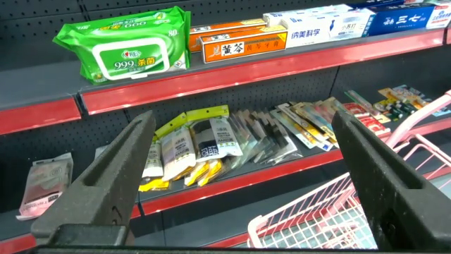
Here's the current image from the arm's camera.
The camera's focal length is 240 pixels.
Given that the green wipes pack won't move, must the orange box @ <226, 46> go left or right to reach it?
left
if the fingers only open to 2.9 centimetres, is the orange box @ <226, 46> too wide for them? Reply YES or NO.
YES
